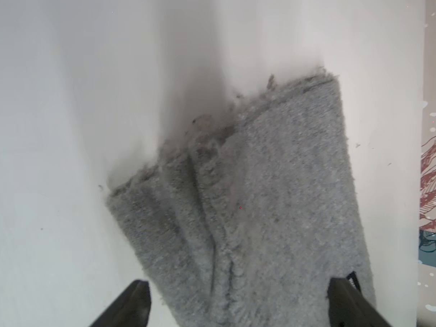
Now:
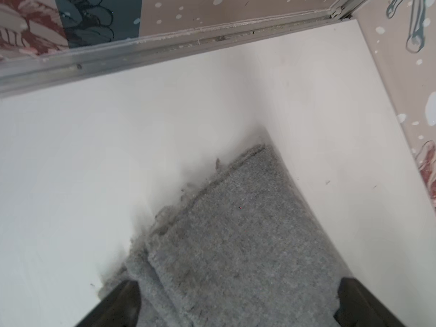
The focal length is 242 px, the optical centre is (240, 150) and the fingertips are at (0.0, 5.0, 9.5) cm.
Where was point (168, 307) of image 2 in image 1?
[203, 239]
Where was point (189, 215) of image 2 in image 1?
[248, 130]
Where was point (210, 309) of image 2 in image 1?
[251, 251]
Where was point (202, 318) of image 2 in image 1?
[245, 260]
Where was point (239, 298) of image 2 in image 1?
[274, 245]
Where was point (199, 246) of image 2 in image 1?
[251, 174]
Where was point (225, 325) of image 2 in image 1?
[257, 272]
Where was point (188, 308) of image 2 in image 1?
[234, 246]
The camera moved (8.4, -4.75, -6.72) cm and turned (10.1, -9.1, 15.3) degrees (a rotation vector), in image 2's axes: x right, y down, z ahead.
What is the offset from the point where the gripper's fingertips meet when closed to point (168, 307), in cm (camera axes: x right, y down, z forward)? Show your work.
Same point in image 1: (203, 239)
Lens distortion: small
Corrected for the turn = (203, 239) rotated by (-10.1, 9.1, -15.3) degrees = (273, 293)
Parallax in x = 273 - 168 = 105 px
Pixels from centre = 273 - 240 = 33 px
Depth = (focal length * move right - pixels from centre * move ahead) / parallax = (242 * 8.4 - 33 * (-6.72)) / 105 = (2032.8 - (-221.76)) / 105 = 2254.56 / 105 = 21.5 cm
Right of the camera ~ -6.4 cm
Down from the camera ~ 13.0 cm
From the fingertips = (right, down, depth) - fingertips = (-6.4, 13.0, 21.5) - (0.0, 5.0, 9.5) = (-6.4, 8.0, 12.0) cm
Between the fingers? no
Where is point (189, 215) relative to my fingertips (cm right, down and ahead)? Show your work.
Same point in image 1: (248, 130)
Lens distortion: small
Corrected for the turn = (248, 130) rotated by (-10.1, 9.1, -15.3) degrees = (287, 166)
Parallax in x = 287 - 189 = 98 px
Pixels from centre = 287 - 240 = 47 px
Depth = (focal length * move right - pixels from centre * move ahead) / parallax = (242 * 8.4 - 47 * (-6.72)) / 98 = (2032.8 - (-315.84)) / 98 = 2348.64 / 98 = 24.0 cm
Right of the camera ~ -5.0 cm
Down from the camera ~ 6.0 cm
From the fingertips = (right, down, depth) - fingertips = (-5.0, 6.0, 24.0) - (0.0, 5.0, 9.5) = (-5.0, 1.0, 14.5) cm
Between the fingers? no
